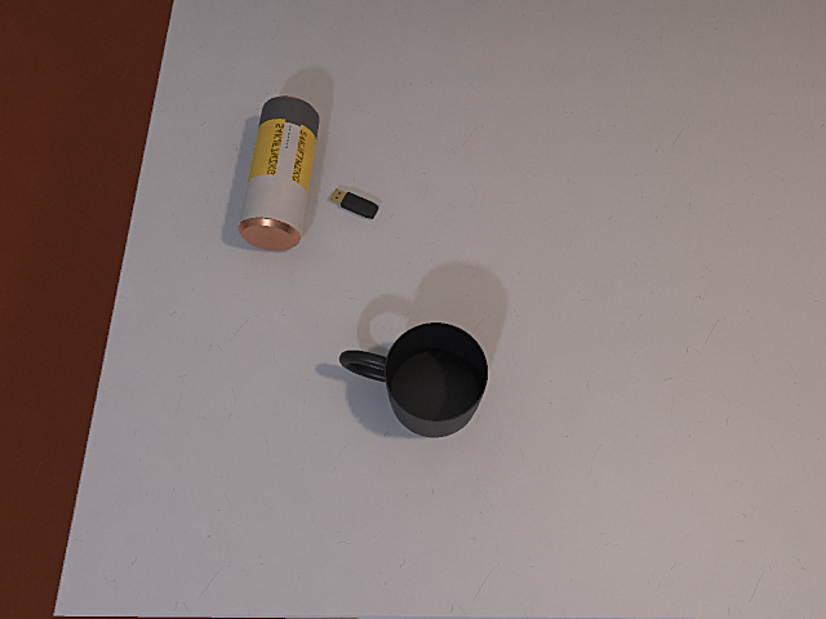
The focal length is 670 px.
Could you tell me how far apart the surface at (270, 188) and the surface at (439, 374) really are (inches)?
8
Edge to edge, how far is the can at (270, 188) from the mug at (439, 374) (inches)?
5
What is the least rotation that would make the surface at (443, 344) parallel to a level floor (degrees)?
88
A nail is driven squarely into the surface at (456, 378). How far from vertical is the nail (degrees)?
0
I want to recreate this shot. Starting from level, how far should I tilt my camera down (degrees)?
67
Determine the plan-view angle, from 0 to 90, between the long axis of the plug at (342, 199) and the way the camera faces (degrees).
63
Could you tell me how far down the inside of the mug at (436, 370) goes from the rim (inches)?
2
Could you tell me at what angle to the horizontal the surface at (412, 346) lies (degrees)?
88
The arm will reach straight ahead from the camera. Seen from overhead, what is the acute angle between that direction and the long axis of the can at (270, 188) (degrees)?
5
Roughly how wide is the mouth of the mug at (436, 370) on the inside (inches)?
3
